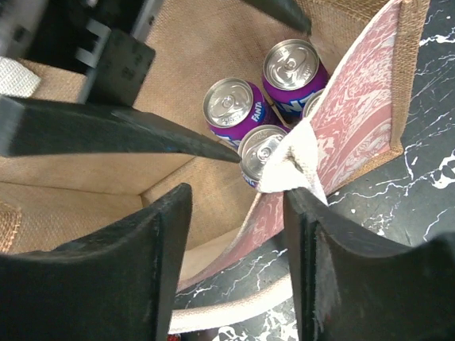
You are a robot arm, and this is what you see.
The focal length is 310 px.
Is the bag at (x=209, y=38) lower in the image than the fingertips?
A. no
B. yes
A
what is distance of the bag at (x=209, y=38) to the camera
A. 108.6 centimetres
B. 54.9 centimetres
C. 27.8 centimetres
C
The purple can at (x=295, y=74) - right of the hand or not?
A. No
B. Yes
B
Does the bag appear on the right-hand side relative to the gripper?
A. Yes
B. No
B
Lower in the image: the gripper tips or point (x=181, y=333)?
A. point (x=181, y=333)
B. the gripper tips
A
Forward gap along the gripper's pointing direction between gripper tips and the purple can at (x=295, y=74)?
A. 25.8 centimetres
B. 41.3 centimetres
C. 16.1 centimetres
C
